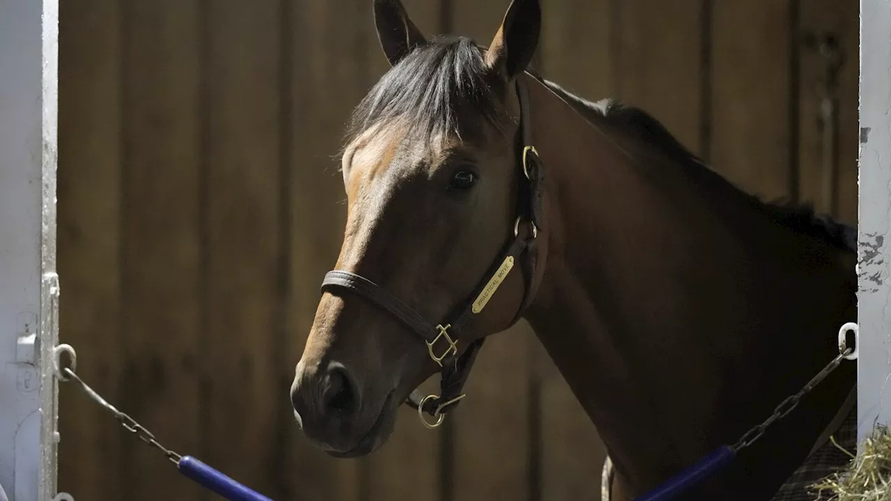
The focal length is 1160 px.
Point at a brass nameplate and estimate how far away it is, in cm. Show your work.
Location: (493, 284)
Endpoints: (473, 312), (512, 256)
Apparent size = √((512 − 473)² + (312 − 256)²) = 68 px
Real size ≈ 10.2 cm
Distance from the camera = focal length × real size / apparent size = 1160 × 10.2 / 68 = 174.0 cm
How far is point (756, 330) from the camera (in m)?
1.908
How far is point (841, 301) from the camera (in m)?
1.956
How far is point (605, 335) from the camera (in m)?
1.862
